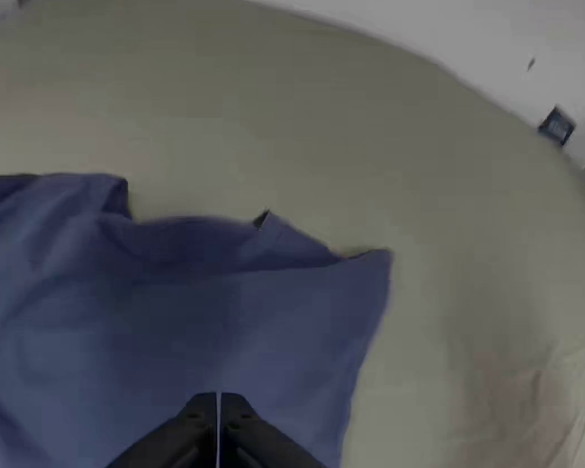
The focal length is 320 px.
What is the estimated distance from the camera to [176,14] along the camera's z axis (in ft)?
1.698

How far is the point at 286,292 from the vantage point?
10.78 inches

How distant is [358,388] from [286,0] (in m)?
0.899

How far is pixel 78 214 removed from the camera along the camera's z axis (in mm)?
238

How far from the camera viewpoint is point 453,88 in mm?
748

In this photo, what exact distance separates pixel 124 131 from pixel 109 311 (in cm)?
20.9

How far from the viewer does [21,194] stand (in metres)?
0.226

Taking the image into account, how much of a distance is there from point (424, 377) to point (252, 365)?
173 millimetres

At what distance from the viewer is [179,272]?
25.2cm

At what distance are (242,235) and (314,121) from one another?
22.0cm

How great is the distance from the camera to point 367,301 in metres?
0.296

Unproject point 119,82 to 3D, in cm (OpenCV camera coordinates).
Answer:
(-21.9, -21.1, 35.5)

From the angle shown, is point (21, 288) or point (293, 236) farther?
point (293, 236)

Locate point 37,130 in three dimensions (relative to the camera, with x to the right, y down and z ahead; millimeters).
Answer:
(-283, -130, 274)

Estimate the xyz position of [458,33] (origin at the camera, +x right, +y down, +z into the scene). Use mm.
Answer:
(516, -586, 763)

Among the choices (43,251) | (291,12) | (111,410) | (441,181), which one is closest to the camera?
(111,410)

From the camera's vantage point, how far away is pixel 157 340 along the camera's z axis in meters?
0.216

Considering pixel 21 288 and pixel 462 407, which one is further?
pixel 462 407

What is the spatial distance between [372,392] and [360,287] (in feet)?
0.320

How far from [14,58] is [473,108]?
38.79 inches

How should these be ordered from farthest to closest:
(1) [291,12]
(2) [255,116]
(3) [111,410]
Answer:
(1) [291,12], (2) [255,116], (3) [111,410]

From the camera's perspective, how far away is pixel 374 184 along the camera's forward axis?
0.392 metres

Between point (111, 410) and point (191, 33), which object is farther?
point (191, 33)
